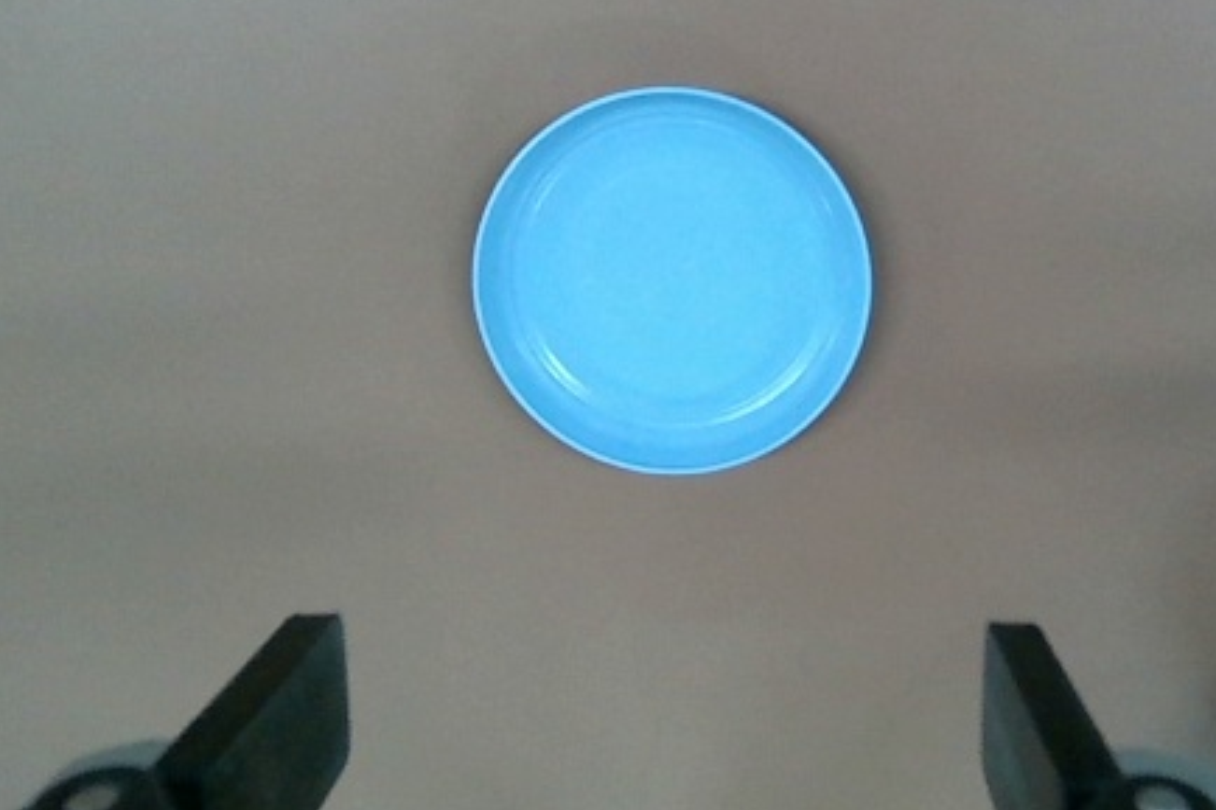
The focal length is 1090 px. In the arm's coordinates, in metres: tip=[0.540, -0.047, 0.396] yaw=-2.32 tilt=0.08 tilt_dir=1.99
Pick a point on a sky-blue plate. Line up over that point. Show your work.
Sky-blue plate: at (676, 281)
Going straight down, the gripper lands at: (740, 226)
Gap right in the image ≈ -0.034 m
Gap up in the image ≈ -0.029 m
Image right, in the arm's axes = (cos(yaw), sin(yaw)) = (cos(-2.32), sin(-2.32)) = (-0.681, -0.732)
Image up, in the arm's axes = (-sin(yaw), cos(yaw)) = (0.732, -0.681)
Move = gap right × image right + gap up × image up = -0.034 × (-0.681, -0.732) + (-0.029) × (0.732, -0.681) = (0.002, 0.045) m
Target = tip + move = (0.540, -0.047) + (0.002, 0.045) = (0.542, -0.002) m
Distance to move = √(0.002² + 0.045²) = 0.045 m
Already lined up (within 0.02 m)? 0.045 ≥ 0.02, so no
